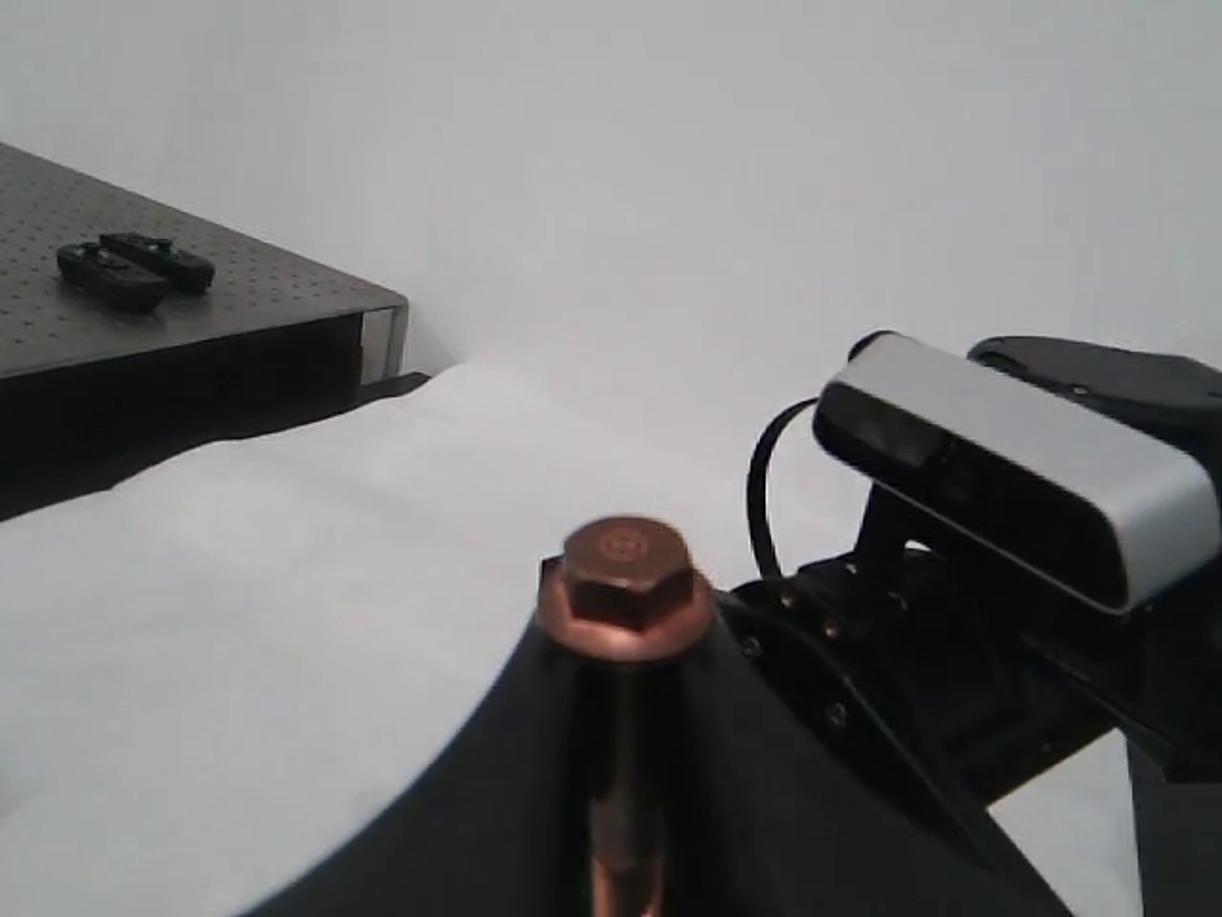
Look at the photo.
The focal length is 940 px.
The true width of the rusty bolt at (625, 597) is 1.9 cm.
The distance from the camera to the rusty bolt at (625, 597) comes out to 9.8 cm.
